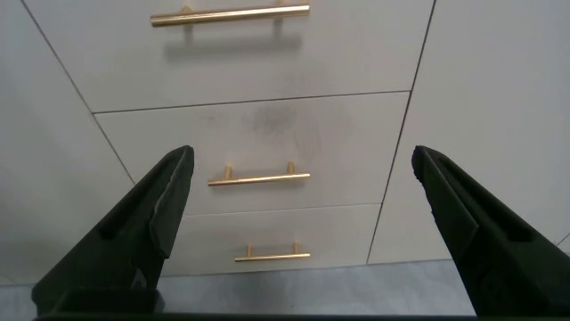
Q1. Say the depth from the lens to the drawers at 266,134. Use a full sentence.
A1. Along the camera's viewing axis, the drawers at 266,134 are 38.9 cm out.

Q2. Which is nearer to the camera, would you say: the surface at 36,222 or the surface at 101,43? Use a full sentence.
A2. Comparing how far the surface at 36,222 and the surface at 101,43 are from the camera, the nearer is the surface at 101,43.

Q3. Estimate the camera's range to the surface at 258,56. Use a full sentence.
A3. The surface at 258,56 lies at roughly 31.2 cm from the camera.

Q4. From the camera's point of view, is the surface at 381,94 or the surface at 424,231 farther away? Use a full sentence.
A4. Comparing the surface at 424,231 with the surface at 381,94, the object at greater depth is the surface at 424,231.

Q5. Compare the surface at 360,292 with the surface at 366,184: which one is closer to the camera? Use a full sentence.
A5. Of the surface at 360,292 and the surface at 366,184, the one in front from the camera's view is the surface at 366,184.

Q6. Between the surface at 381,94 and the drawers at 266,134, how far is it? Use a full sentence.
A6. The actual distance between the drawers at 266,134 and the surface at 381,94 is close to 15.4 cm.

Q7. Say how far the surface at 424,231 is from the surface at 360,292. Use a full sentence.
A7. The distance of the surface at 424,231 from the surface at 360,292 is about 22.6 cm.

